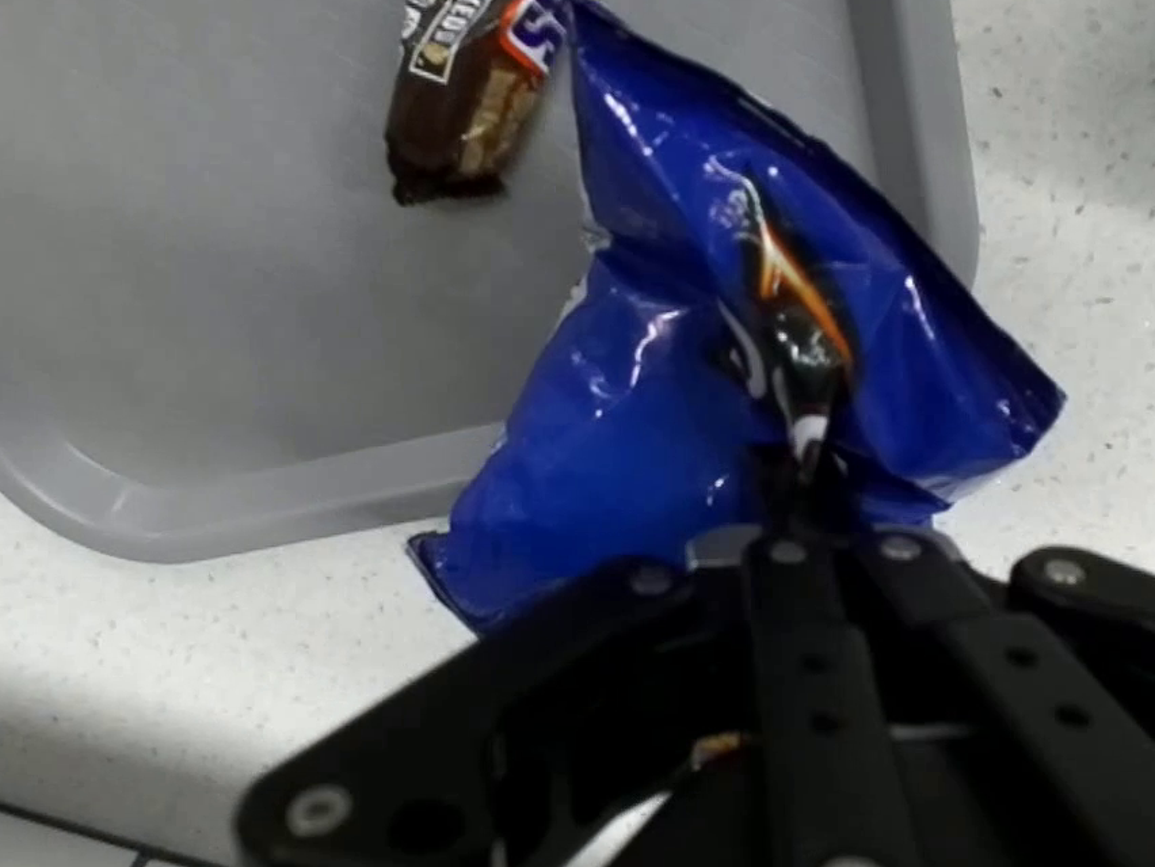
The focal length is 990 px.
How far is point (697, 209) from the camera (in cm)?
13.9
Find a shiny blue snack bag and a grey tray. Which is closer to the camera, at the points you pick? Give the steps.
Shiny blue snack bag: pixel (770, 327), depth ≈ 14.1 cm
Grey tray: pixel (65, 106), depth ≈ 26.8 cm
Comparison: 14.1 < 26.8
Closer to the camera: shiny blue snack bag
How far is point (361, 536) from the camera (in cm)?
32.9
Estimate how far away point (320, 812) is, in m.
0.085
